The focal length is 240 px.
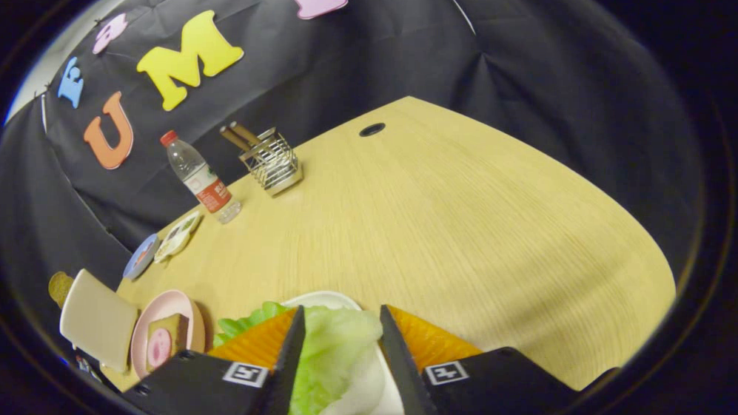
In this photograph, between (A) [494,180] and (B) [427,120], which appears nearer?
(A) [494,180]

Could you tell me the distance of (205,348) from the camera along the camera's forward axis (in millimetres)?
169

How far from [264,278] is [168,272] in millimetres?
356

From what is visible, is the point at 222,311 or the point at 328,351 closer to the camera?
the point at 328,351

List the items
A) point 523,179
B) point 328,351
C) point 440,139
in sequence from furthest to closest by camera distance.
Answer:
point 440,139 > point 523,179 > point 328,351

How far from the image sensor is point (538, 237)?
15.4 cm

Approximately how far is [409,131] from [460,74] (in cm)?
52.6

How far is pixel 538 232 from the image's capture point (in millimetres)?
157

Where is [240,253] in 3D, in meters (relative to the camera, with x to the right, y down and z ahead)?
(-0.192, 0.081, 0.316)

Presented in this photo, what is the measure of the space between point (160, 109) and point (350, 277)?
90.4 cm

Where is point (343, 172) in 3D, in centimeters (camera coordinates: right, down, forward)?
(-4.1, -6.3, 37.4)

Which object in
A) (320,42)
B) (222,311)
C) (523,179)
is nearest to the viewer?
(523,179)

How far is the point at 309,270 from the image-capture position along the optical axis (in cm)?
23.6

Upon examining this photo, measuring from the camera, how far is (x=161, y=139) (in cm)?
29.1

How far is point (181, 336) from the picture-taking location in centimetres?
18.1

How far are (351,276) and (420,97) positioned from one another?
2.431ft

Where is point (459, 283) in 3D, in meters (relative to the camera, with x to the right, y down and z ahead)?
(0.068, 0.065, 0.160)

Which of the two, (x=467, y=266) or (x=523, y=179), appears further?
(x=523, y=179)

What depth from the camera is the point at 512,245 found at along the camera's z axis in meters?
0.162

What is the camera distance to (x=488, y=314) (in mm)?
129

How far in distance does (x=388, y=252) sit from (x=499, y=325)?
0.408 feet

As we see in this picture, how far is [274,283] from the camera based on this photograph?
23.9cm

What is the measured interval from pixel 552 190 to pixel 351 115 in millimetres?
685
